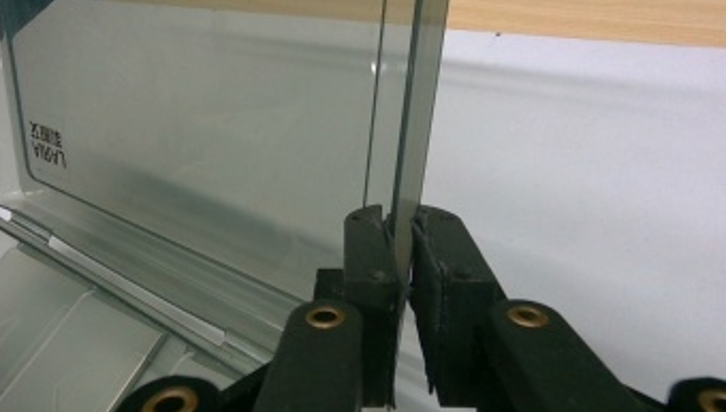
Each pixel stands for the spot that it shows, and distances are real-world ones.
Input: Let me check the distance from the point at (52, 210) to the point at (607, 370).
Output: 21.1 centimetres.
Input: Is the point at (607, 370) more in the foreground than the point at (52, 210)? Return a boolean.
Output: True
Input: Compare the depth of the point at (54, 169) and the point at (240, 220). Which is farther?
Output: The point at (54, 169).
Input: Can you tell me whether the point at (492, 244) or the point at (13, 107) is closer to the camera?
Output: The point at (492, 244).
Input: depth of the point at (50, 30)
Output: 17.2 centimetres.
